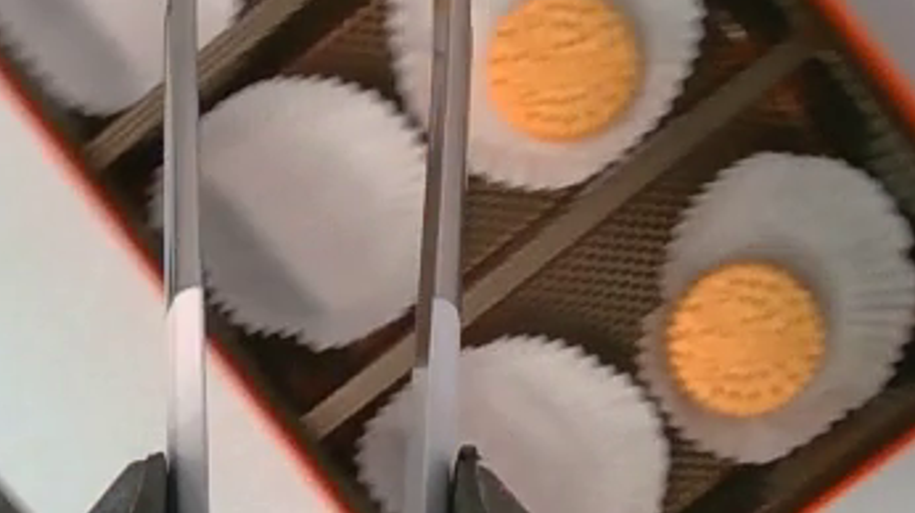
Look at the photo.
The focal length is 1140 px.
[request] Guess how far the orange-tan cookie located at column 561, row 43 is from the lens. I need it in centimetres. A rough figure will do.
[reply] Estimated at 36 centimetres.
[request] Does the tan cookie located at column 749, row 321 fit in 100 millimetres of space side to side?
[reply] yes
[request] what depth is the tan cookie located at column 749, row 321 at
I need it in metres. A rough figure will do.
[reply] Close to 0.36 metres.
